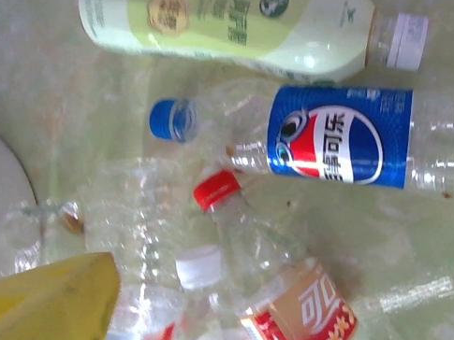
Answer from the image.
Would the blue-label bottle @ 354,137 have to shift left in the image to move horizontally toward the pale green bottle @ 232,21? Format: JSON
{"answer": "yes"}

If this photo were rotated a full 360 degrees, would the red-capped bottle @ 279,273 end up to the right or left of the blue-label bottle @ 354,137? Format: JSON
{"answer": "left"}

